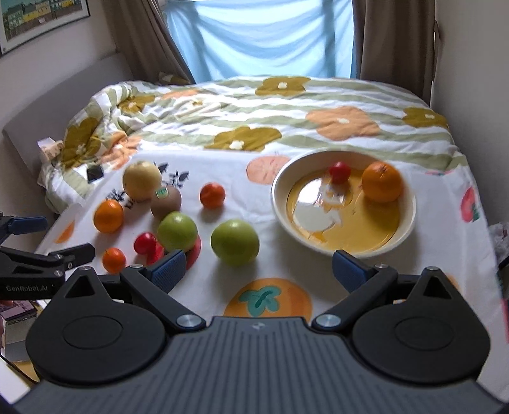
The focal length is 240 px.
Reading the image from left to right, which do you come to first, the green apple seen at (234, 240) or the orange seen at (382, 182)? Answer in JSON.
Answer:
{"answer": "the green apple"}
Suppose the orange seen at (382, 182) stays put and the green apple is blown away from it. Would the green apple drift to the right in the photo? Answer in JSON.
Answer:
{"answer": "no"}
